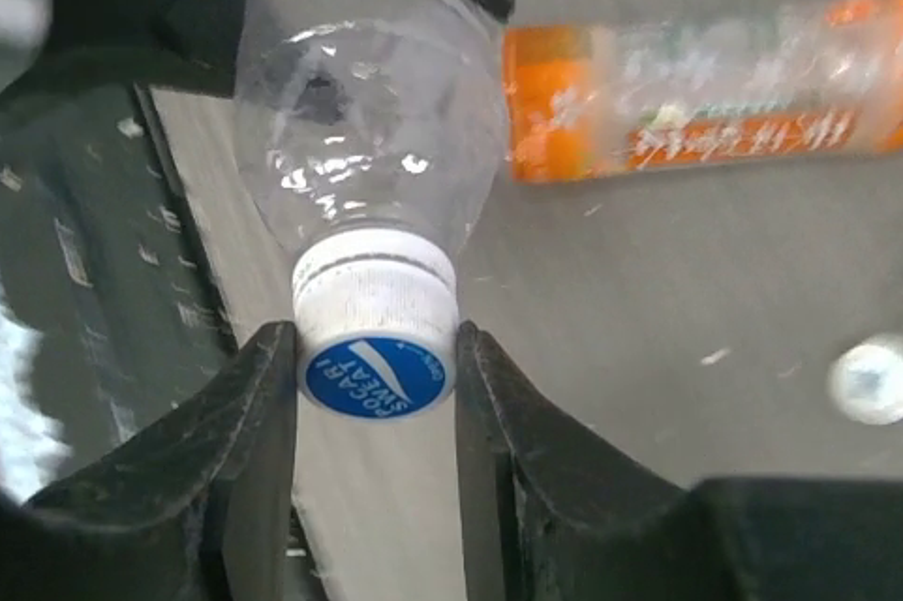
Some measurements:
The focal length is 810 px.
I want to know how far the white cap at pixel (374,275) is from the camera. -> 13.9 cm.
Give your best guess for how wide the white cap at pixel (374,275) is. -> 2.7 cm.
